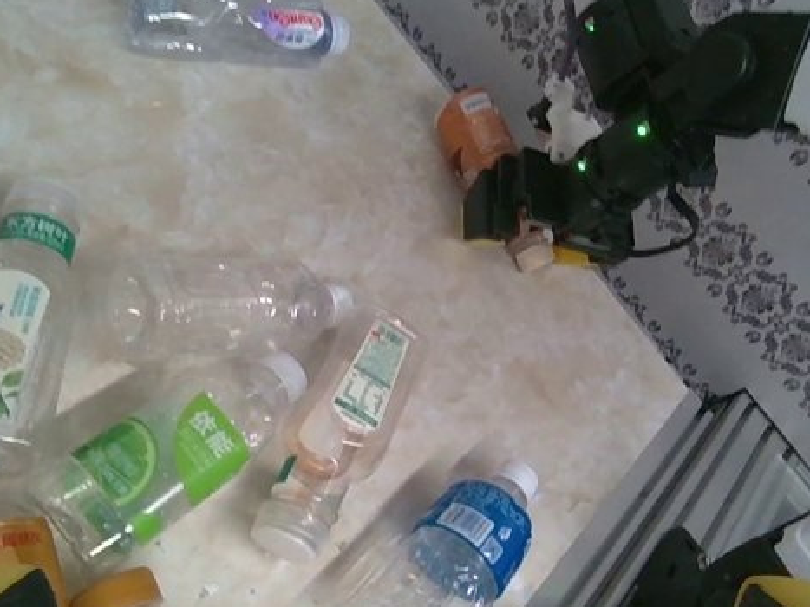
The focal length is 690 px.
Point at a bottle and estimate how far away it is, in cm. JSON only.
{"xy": [181, 16], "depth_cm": 49.9}
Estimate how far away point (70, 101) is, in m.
0.465
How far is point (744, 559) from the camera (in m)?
0.400
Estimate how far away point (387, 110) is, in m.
0.624
